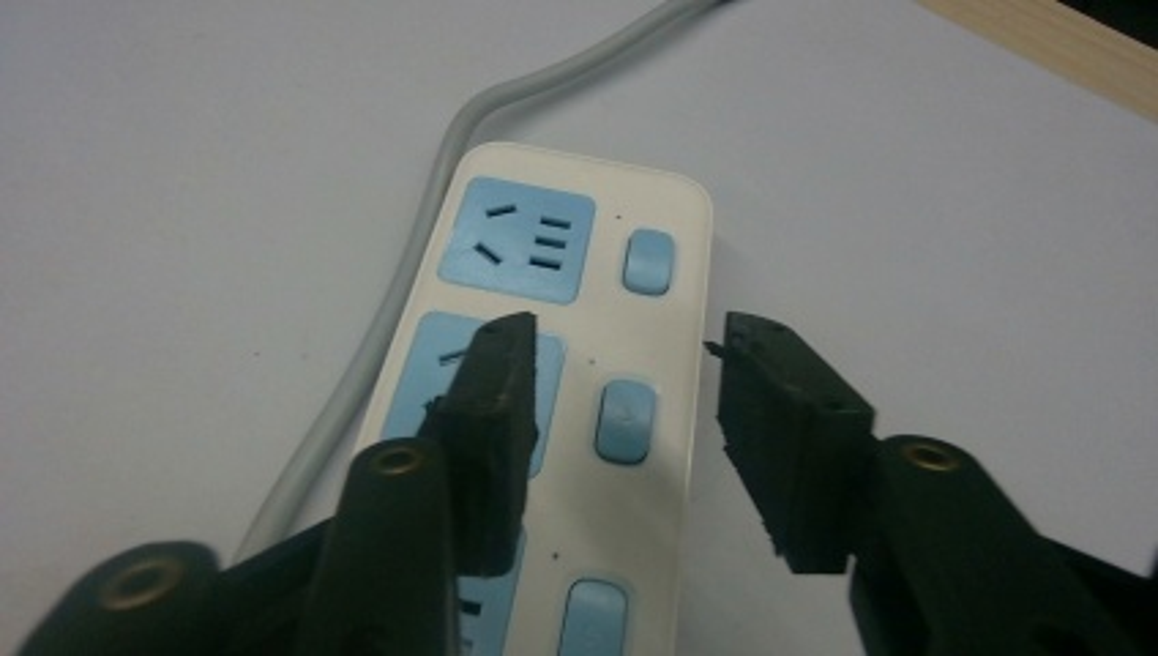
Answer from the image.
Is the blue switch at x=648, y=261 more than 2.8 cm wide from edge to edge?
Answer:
no
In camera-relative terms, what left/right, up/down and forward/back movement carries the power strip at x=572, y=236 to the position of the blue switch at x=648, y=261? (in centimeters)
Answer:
right: 1.9 cm / down: 0.7 cm / back: 0.4 cm
